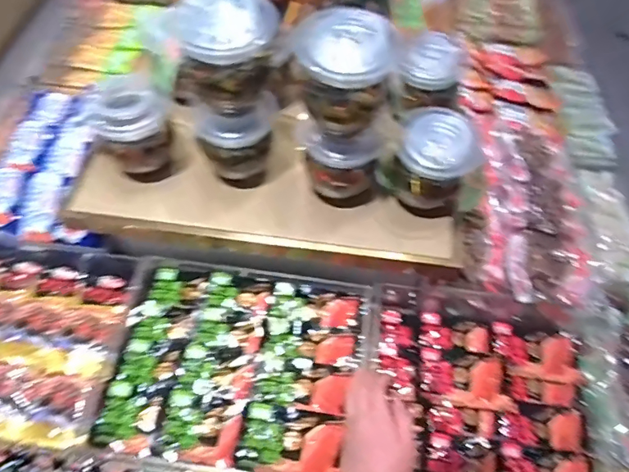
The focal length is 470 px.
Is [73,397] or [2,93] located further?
[2,93]

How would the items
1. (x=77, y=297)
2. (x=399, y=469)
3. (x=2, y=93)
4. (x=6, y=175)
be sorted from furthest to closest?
(x=2, y=93)
(x=6, y=175)
(x=77, y=297)
(x=399, y=469)

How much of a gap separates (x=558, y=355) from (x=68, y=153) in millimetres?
744

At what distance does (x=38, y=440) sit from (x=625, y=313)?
0.845 metres

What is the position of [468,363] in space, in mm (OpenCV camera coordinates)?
(201, 166, 618)

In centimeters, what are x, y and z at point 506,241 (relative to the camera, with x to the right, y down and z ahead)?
(25.9, 0.7, 63.7)

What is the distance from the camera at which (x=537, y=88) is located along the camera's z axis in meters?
0.819

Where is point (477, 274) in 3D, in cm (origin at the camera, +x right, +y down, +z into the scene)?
(21.5, 5.0, 62.3)

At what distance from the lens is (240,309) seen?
1.960 feet

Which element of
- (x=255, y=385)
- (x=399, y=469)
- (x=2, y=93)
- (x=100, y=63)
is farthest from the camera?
(x=2, y=93)

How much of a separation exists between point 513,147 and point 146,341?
0.577m

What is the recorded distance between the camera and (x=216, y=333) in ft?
1.907

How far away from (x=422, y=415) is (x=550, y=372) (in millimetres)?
186

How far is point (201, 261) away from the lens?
0.646m

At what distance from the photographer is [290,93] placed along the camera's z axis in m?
0.582

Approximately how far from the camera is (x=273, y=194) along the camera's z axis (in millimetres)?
584

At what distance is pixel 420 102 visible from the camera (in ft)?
1.923

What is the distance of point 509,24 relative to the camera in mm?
1006

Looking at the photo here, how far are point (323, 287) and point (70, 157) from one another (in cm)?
41.6

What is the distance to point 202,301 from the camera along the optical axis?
23.64 inches

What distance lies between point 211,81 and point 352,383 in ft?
1.132

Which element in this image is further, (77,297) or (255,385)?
(77,297)

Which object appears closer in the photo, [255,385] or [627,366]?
[255,385]
